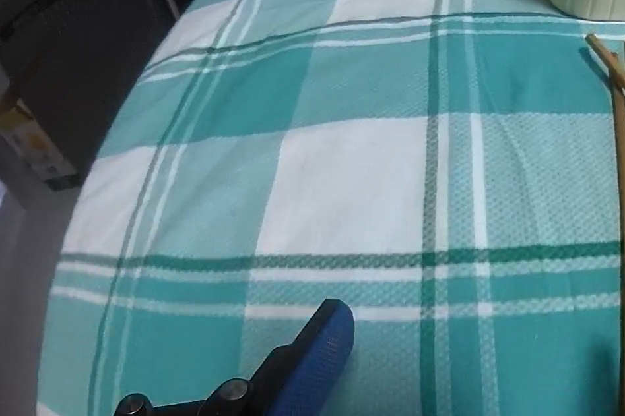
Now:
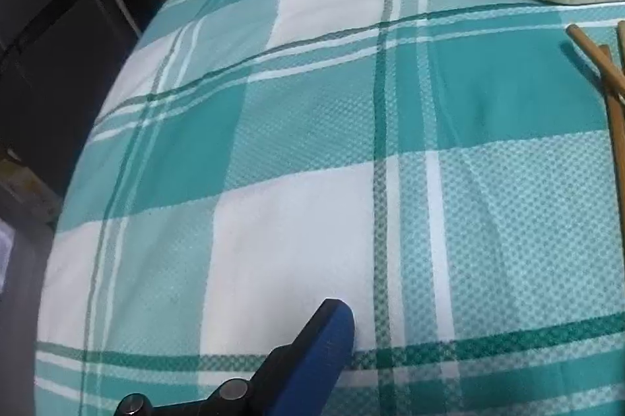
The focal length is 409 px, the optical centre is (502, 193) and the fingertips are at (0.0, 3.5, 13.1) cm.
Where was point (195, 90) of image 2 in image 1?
[257, 49]
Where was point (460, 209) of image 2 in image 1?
[496, 157]
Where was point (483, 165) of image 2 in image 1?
[515, 128]
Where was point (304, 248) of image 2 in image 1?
[365, 174]
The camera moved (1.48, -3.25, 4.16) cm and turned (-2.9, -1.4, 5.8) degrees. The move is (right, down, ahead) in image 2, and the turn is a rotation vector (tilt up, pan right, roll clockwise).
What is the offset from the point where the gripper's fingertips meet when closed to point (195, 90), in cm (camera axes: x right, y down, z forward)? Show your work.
Same point in image 1: (257, 49)
Lens distortion: too large to triangulate
Depth by eye ≈ 19.2 cm
Right of the camera ≈ -18.9 cm
Down from the camera ≈ -6.3 cm
From the fingertips = (right, down, depth) - fingertips = (-18.9, -6.3, 19.2) - (0.0, 3.5, 13.1) = (-18.9, -9.8, 6.1) cm
Between the fingers? no
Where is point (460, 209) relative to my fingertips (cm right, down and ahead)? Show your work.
Same point in image 1: (496, 157)
Lens distortion: small
Corrected for the turn = (496, 157) rotated by (2.9, 1.4, -5.8) degrees = (501, 136)
Parallax in y = 136 - 209 = -73 px
Pixels from centre = 136 - 193 = -57 px
Depth = (focal length · move down - pixels from centre · move ahead) / parallax = (409 · (-3.25) - (-57) · 4.16) / (-73) = (-1329.25 - (-237.12)) / (-73) = -1092.13 / (-73) = 15.0 cm
Right of the camera = (x - centre x) · depth / focal length = (460 - 502) · 15.0 / 409 = -1.5 cm
Down from the camera = (y - centre y) · depth / focal length = (209 - 193) · 15.0 / 409 = 0.6 cm
From the fingertips = (right, down, depth) - fingertips = (-1.5, 0.6, 15.0) - (0.0, 3.5, 13.1) = (-1.5, -2.9, 1.9) cm
Between the fingers? no
